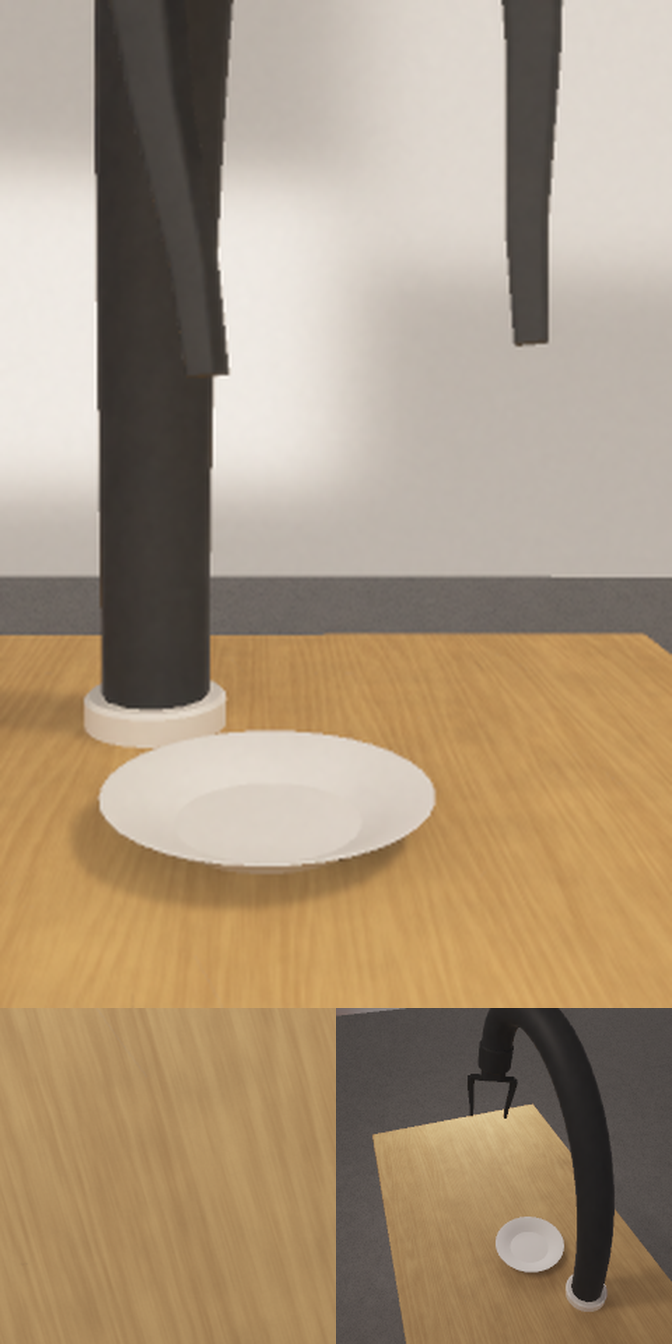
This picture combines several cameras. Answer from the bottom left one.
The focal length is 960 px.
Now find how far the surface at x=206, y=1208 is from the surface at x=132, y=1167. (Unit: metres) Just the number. 0.035
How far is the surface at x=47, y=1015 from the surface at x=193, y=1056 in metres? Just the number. 0.063
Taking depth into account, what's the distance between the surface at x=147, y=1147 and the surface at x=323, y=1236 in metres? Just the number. 0.079
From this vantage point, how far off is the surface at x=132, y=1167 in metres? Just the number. 0.399
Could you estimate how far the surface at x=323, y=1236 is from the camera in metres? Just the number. 0.400
